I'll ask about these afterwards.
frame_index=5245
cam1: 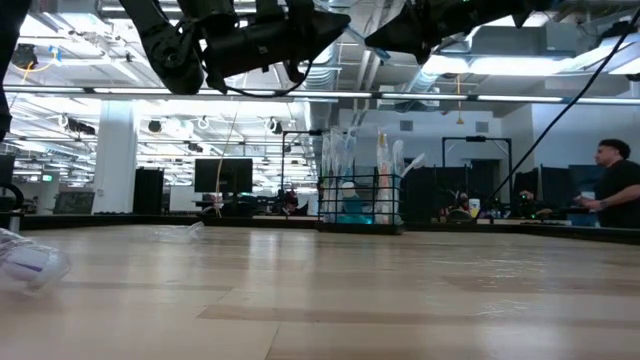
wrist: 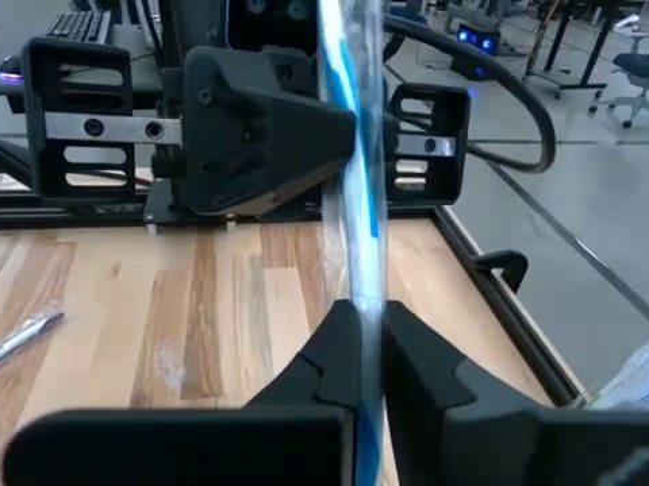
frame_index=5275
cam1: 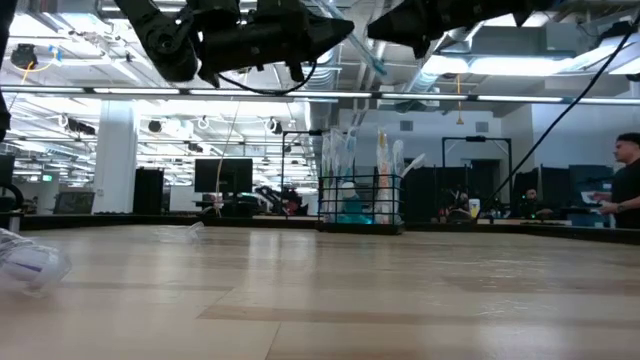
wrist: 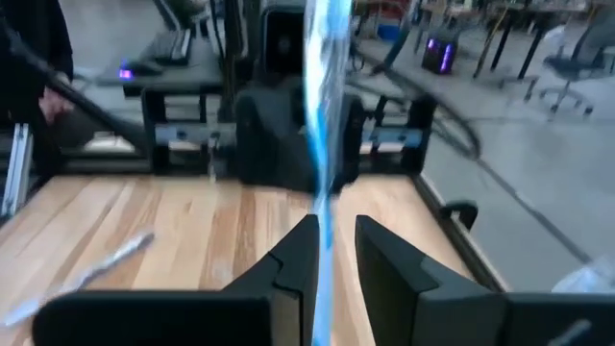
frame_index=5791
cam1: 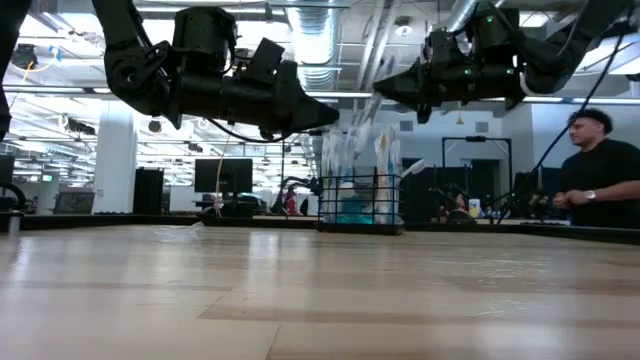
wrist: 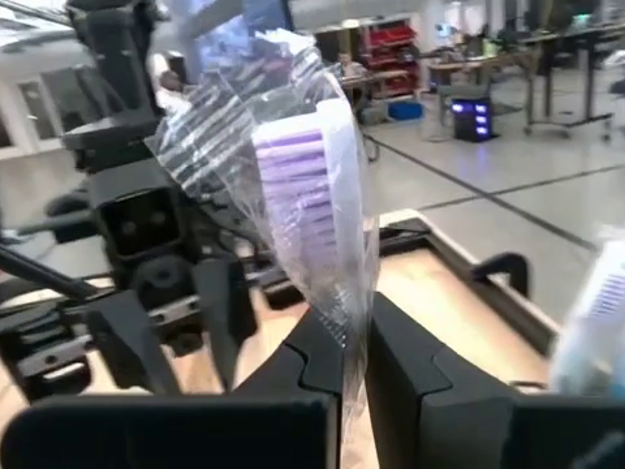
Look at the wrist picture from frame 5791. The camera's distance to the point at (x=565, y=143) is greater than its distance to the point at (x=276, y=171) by 3.9 meters.
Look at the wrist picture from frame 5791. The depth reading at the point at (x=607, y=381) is 0.2 meters.
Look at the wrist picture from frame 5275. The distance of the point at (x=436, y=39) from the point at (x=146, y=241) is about 4.9 meters.
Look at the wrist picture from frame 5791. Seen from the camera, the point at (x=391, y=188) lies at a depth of 3.7 meters.
